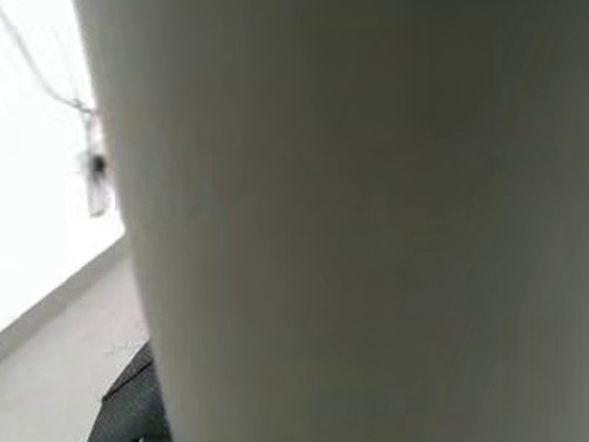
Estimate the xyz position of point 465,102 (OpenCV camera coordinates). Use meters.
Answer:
(0.013, -0.009, 0.044)

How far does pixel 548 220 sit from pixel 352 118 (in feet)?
0.063

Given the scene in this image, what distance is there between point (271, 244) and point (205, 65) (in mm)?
16

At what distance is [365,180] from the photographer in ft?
0.148

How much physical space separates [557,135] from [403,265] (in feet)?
0.053

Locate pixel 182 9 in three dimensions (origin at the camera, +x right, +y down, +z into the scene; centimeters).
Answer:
(-0.8, -1.5, 4.3)

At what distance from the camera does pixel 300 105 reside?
0.045m

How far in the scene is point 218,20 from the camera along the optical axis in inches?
1.68

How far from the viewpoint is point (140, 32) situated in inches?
1.78

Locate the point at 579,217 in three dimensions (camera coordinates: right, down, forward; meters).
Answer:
(0.023, 0.000, 0.049)

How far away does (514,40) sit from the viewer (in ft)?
0.135

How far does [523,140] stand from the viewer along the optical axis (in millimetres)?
46

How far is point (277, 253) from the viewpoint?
0.173 feet

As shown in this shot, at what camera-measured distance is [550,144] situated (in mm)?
46

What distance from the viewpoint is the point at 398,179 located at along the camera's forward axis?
0.045 m

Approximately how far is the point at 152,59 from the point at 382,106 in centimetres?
1.8

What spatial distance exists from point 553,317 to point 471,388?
0.010 metres
